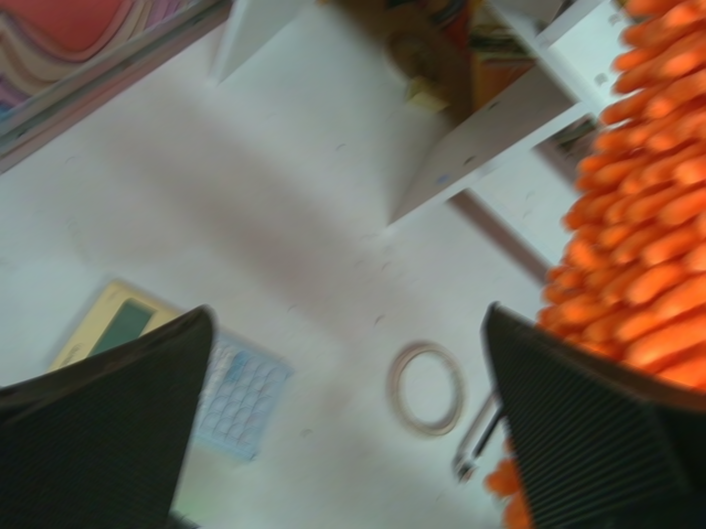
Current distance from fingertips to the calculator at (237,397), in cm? Straight-line range from the fingertips to the calculator at (237,397): 23.4 centimetres.
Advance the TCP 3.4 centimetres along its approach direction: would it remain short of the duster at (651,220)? no
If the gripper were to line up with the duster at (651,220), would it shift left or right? For alignment with the duster at (651,220), the direction of travel is right.
